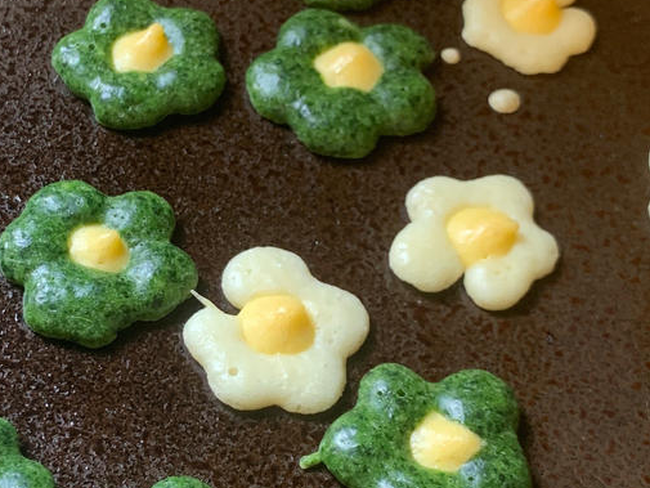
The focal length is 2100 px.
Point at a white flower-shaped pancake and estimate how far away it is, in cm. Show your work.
Position in the image: (276, 334)
Edges: (187, 318), (357, 349)
Size in the image = √((357 - 187)² + (349 - 318)²) = 173 px
Real size ≈ 3.0 cm
Distance from the camera = focal length · real size / size in the image = 2100 · 3.0 / 173 = 36.4 cm
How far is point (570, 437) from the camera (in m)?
0.364
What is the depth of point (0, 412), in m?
0.359
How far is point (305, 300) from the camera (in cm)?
37.0
